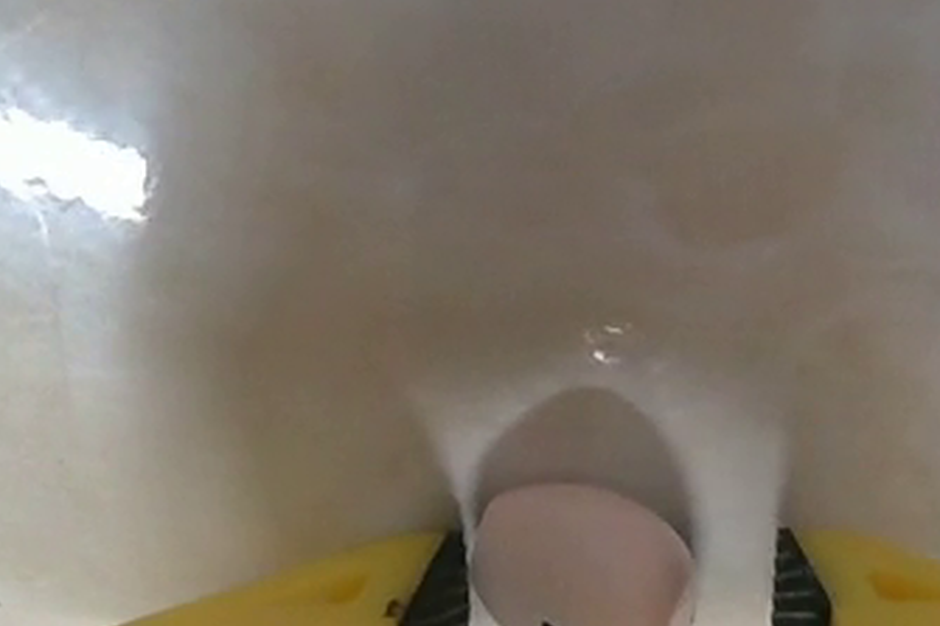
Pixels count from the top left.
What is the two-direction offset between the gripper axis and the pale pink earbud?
left: 3 mm, up: 7 mm
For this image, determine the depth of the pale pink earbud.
86 mm
